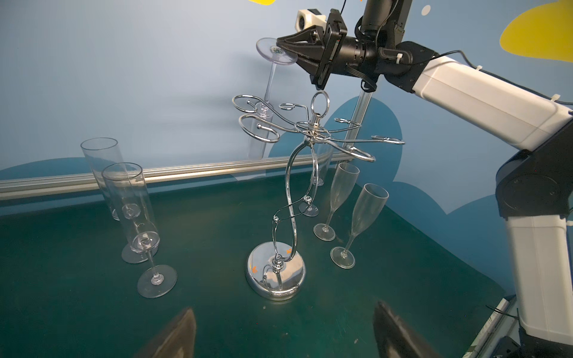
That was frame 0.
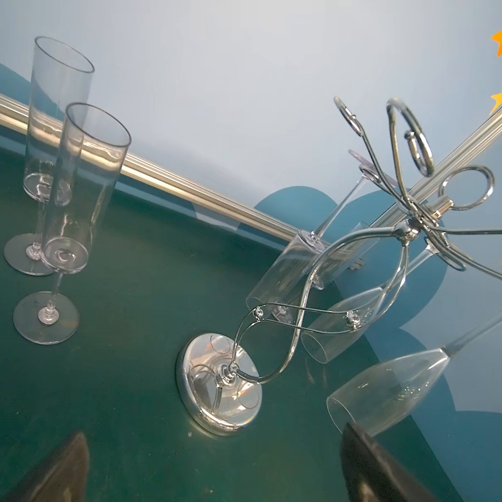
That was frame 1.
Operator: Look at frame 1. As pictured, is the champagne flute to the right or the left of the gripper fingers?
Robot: left
